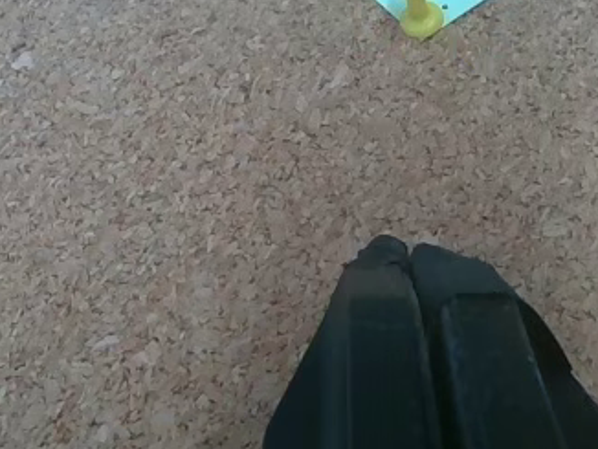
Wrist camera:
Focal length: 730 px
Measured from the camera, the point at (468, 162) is 114 millimetres away.
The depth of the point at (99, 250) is 116 millimetres.
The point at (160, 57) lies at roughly 135 millimetres from the camera.
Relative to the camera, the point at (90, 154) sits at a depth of 126 millimetres.
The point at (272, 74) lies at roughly 129 millimetres from the camera.
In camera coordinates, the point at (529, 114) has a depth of 117 millimetres.
